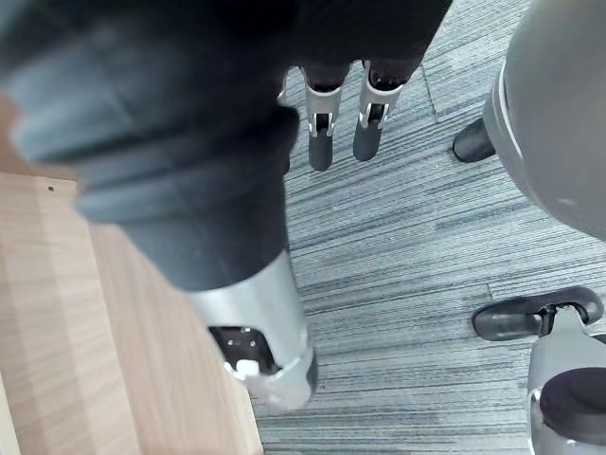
### How far is the point at column 576, row 86 to the point at column 398, row 146, in centimetres? Round it. Just the number.
47

### dist the point at column 370, row 262 to the point at column 83, row 393, in centimetres? Round it. Just the number.
76

### What depth does the camera see the point at column 83, row 393 at, in centimetres? Round it. Just the number.
70

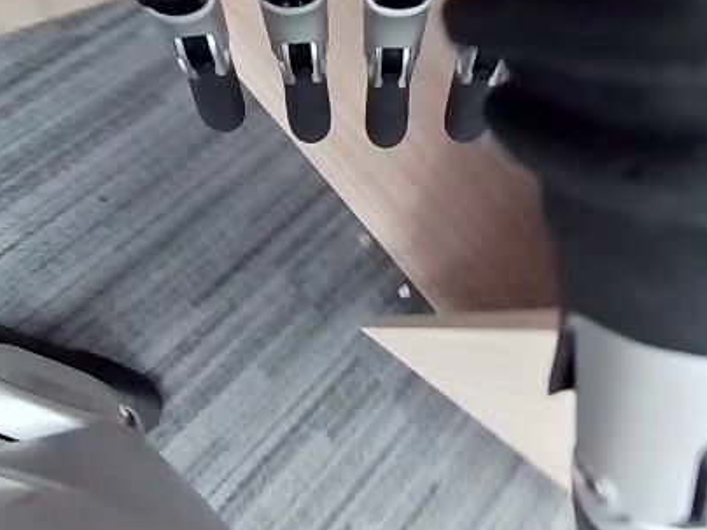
### How far is the point at column 137, row 231 to the point at column 574, row 382, in centimetres? Round it. Just the number.
56

### dist the point at column 205, row 322 to the point at column 209, row 422, in centimetres? Round it. Just the number.
10

### What depth does the camera see the point at column 702, row 494 at, in centimetres? Round it. Just the number.
6

